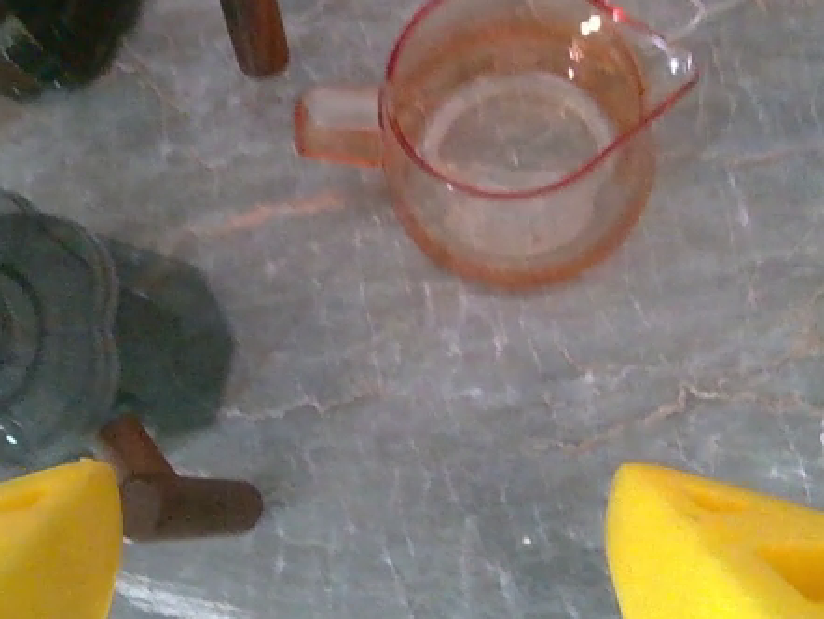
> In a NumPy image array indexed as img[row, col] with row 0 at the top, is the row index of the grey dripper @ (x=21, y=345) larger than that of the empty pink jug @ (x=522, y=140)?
Yes
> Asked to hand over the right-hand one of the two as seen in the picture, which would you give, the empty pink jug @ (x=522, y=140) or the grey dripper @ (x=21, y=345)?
The empty pink jug
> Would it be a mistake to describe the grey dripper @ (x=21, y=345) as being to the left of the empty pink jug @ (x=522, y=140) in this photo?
No
